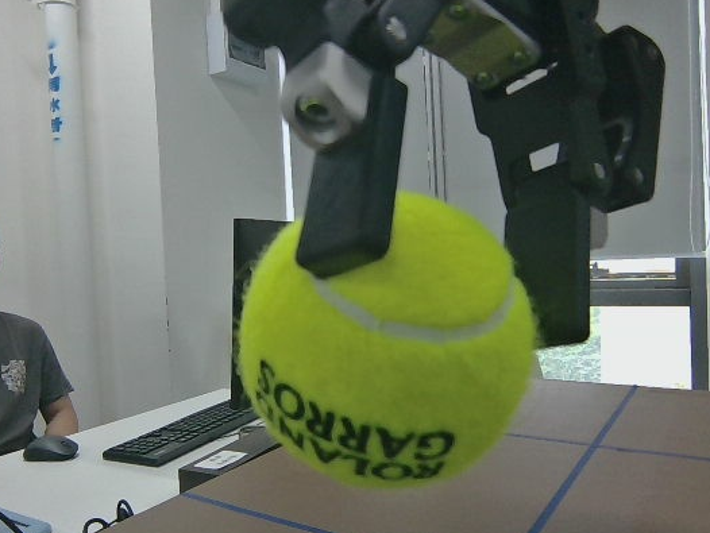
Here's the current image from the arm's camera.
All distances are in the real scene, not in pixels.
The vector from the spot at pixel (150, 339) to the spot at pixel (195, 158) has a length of 0.74 m.
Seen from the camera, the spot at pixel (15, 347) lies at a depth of 1.68 m.
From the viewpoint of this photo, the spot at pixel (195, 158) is 2.49 m away.
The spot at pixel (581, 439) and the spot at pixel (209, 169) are 2.00 m apart.
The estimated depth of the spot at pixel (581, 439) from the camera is 0.91 m.
